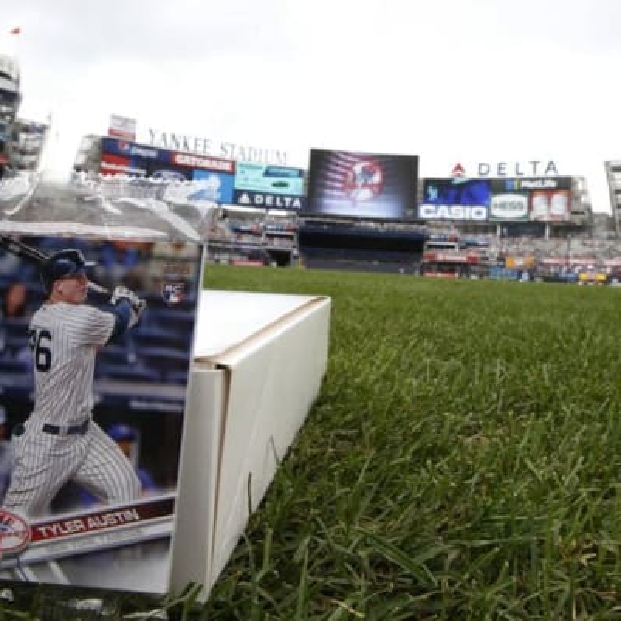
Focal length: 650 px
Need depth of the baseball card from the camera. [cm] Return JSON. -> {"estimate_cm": 16.0}
